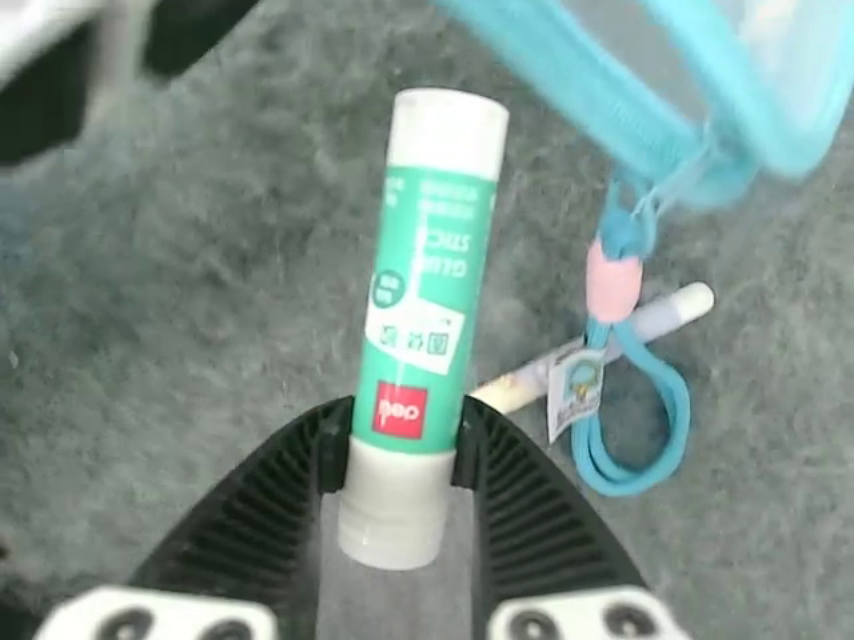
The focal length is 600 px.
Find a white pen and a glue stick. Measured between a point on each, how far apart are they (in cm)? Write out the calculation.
White pen: pixel (654, 320), depth ≈ 21.7 cm
Glue stick: pixel (426, 308), depth ≈ 11.2 cm
Offset across the image ≈ 8.0 cm
Depth offset = 21.7 - 11.2 = 10.5 cm
Distance = √(offset across the image² + depth offset²) = √(8.0² + 10.5²) = 13.2 cm
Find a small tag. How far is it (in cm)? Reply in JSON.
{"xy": [575, 386], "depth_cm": 21.9}
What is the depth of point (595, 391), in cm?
22.2
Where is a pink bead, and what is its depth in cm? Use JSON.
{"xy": [617, 284], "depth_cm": 18.9}
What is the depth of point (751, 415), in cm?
23.5
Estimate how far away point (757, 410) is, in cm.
23.4
